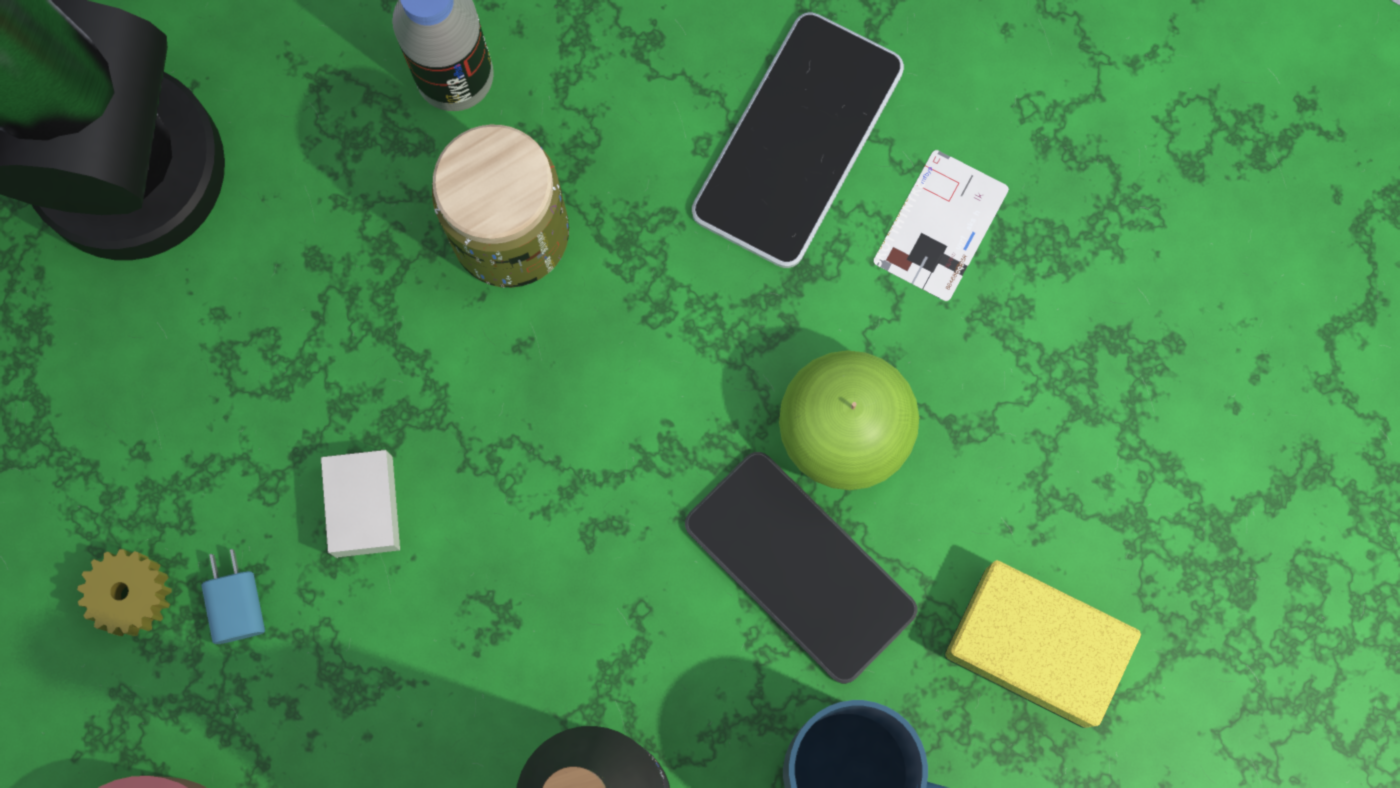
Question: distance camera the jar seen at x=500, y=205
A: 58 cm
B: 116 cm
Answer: B

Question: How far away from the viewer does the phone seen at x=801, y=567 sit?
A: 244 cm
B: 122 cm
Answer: B

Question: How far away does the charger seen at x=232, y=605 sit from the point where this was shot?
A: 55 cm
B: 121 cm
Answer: B

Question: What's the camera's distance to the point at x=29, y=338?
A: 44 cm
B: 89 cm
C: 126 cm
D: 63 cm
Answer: C

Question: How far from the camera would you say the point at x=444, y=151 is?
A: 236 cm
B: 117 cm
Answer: B

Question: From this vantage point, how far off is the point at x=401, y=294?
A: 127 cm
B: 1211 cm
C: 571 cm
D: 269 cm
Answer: A

